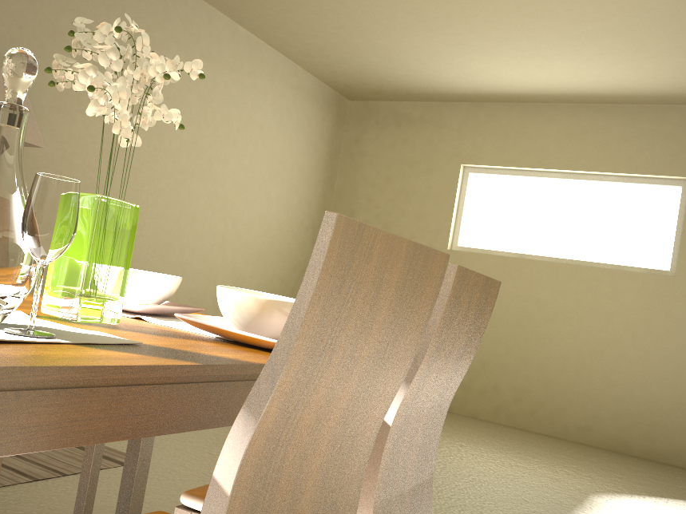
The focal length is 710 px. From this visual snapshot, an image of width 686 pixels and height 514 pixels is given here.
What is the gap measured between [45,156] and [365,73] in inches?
125

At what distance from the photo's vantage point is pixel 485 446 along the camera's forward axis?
5.20m

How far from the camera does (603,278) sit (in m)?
6.16

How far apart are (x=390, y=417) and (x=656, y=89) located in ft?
17.6

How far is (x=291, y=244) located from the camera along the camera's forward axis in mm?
6960

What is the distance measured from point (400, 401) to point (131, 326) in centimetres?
58

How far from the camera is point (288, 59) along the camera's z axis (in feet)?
21.5

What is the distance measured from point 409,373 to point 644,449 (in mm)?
5292

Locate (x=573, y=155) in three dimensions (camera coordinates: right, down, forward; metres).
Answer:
(2.09, -0.92, 6.41)

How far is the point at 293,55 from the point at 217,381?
18.8 ft

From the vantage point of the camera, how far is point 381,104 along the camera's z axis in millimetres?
7428

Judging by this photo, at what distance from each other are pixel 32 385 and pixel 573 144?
624cm

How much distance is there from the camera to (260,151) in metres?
6.36

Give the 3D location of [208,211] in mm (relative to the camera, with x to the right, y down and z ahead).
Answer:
(-1110, -371, 5833)

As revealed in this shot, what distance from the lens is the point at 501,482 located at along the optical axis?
4.12m

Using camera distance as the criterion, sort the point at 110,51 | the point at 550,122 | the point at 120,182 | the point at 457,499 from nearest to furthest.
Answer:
the point at 110,51
the point at 457,499
the point at 120,182
the point at 550,122

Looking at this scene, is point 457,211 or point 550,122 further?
point 457,211

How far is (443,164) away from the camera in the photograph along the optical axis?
7.01 meters

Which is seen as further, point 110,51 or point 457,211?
point 457,211

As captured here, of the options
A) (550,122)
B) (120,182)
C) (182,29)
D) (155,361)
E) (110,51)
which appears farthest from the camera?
(550,122)

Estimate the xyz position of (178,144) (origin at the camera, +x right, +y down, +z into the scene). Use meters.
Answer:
(-1.26, -0.87, 5.45)

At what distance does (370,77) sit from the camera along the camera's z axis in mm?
6690

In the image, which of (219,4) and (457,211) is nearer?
(219,4)
